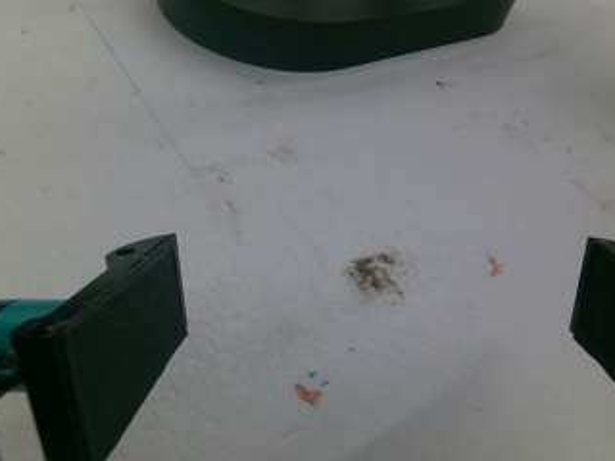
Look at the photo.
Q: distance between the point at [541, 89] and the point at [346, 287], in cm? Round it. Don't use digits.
twenty-three centimetres

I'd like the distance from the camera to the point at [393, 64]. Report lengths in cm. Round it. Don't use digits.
twenty-seven centimetres

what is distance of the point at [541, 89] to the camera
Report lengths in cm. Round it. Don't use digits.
twenty-eight centimetres

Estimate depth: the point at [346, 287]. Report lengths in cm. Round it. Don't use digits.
sixteen centimetres

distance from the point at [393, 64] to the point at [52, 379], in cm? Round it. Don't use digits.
twenty-six centimetres

